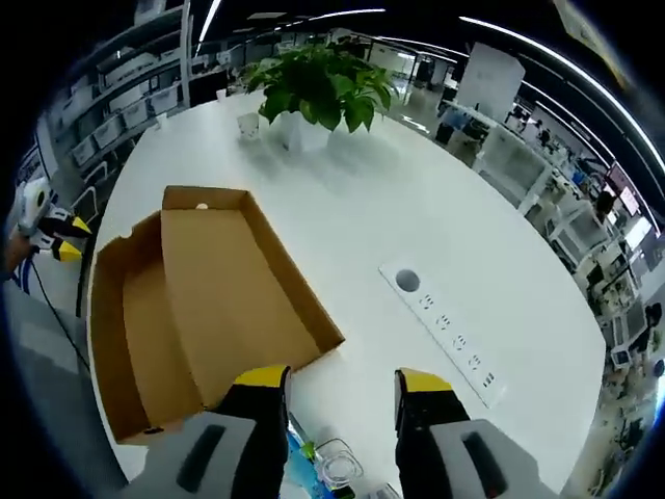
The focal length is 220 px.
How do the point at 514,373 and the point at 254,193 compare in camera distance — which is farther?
the point at 254,193

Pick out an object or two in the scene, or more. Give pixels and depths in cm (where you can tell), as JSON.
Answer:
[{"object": "box", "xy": [213, 301], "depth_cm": 20.9}, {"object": "small cup", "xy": [247, 125], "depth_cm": 50.9}, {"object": "socket strip", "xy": [442, 327], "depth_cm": 30.0}, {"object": "clear glass", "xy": [338, 465]}, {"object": "blue pack", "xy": [301, 470]}]

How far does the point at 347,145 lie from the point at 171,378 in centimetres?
69.3

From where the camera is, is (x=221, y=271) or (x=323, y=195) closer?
(x=221, y=271)

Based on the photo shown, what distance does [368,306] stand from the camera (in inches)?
12.09

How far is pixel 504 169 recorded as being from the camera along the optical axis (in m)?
1.15

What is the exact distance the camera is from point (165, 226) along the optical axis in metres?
0.23

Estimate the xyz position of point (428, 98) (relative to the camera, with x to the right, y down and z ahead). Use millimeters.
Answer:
(2016, -3976, 3750)

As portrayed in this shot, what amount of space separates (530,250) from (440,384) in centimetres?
63.1

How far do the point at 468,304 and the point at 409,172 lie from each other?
39.3cm

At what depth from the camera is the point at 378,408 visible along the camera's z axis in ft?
0.75

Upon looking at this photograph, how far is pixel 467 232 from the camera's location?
43.8 cm

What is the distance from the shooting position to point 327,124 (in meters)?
0.42

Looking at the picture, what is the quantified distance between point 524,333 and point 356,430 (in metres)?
0.36

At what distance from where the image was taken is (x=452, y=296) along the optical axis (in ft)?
1.10

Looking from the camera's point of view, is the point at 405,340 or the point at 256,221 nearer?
the point at 405,340

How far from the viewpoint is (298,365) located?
22.5 centimetres

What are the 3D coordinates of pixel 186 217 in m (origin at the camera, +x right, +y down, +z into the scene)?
(-0.235, -0.074, 0.263)
